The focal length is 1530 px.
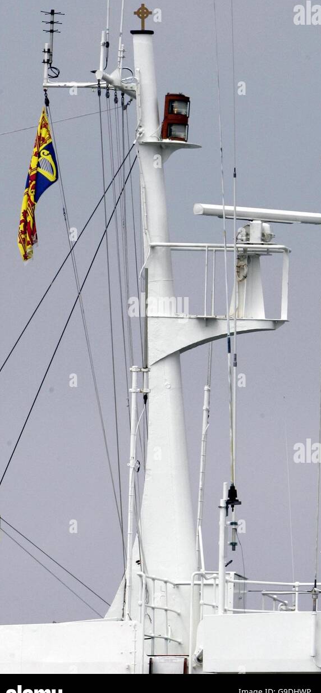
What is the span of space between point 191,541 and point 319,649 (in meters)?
5.26

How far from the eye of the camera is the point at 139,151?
29.8m

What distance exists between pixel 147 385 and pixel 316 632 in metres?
6.93

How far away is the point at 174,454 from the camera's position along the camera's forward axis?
28.9 meters

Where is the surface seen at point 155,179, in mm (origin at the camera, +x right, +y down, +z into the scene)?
(-104, -3254, 29756)

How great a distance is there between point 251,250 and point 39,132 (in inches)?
229

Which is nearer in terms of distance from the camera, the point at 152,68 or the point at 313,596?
the point at 313,596

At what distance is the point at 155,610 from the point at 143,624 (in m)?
2.72

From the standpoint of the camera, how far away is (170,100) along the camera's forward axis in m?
29.3

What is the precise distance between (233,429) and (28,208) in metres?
8.12

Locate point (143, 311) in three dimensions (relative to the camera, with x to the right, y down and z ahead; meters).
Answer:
(-0.32, -0.66, 29.23)

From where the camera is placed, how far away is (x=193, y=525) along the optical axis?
94.8 ft

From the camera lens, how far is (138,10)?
99.3 ft

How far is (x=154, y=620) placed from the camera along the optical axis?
2784cm

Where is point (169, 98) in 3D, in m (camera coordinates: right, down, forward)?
(0.17, -4.75, 29.28)

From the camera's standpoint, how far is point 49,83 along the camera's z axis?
30.3 meters

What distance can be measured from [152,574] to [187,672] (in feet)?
9.44

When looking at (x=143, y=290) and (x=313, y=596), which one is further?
(x=143, y=290)

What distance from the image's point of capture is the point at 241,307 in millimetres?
28997

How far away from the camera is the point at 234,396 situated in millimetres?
25994

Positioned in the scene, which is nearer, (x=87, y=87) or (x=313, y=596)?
(x=313, y=596)
